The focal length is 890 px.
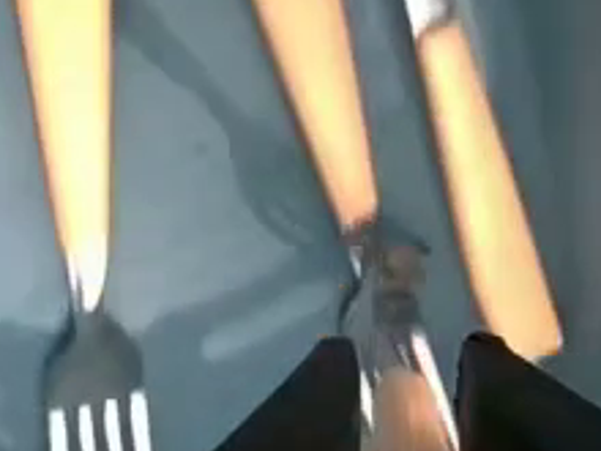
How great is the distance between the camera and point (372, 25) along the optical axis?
0.633 ft

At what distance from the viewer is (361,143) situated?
20.2 cm

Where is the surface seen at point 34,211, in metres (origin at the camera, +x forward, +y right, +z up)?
(0.192, -0.057, 0.003)

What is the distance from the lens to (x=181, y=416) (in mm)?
232

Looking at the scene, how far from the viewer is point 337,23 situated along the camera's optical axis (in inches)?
7.23

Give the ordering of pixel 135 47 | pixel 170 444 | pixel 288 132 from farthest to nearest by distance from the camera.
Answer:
pixel 170 444
pixel 288 132
pixel 135 47

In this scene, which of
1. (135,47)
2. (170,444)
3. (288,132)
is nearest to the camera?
(135,47)

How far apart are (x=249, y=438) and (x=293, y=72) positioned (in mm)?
122

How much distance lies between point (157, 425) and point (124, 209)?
0.208ft

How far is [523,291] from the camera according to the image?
23.4cm

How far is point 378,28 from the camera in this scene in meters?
0.194

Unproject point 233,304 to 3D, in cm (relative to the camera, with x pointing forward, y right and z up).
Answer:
(22.3, -1.6, -2.0)

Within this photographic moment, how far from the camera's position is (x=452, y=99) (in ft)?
0.668

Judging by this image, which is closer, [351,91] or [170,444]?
[351,91]

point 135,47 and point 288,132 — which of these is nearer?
point 135,47

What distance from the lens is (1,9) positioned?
0.553 ft

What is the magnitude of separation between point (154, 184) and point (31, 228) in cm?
2.8

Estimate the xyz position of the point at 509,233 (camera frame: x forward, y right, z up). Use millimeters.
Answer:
(224, 53, -2)

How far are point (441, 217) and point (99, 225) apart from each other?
86 millimetres

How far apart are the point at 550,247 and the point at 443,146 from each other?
0.148ft

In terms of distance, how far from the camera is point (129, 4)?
0.176 metres

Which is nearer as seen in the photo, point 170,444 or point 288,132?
point 288,132

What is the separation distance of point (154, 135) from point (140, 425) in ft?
0.253
